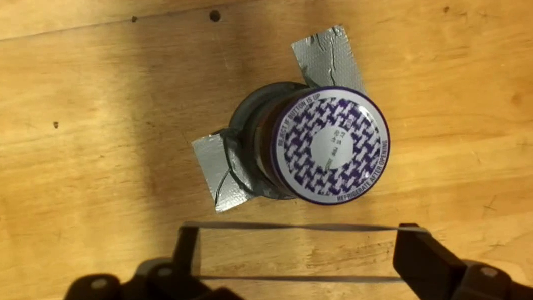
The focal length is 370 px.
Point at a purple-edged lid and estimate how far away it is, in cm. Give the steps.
Pixel: (329, 145)
Edge pixels: (288, 188), (373, 103)
Span in pixels = sqrt((373 - 288)^2 + (188 - 103)^2) = 120 px
Actual span ≈ 6.6 cm
Distance = focal length * actual span / span in pixels = 370 * 6.6 / 120 = 20.4 cm
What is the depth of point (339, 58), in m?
0.331
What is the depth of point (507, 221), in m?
0.360
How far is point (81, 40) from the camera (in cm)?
31.8
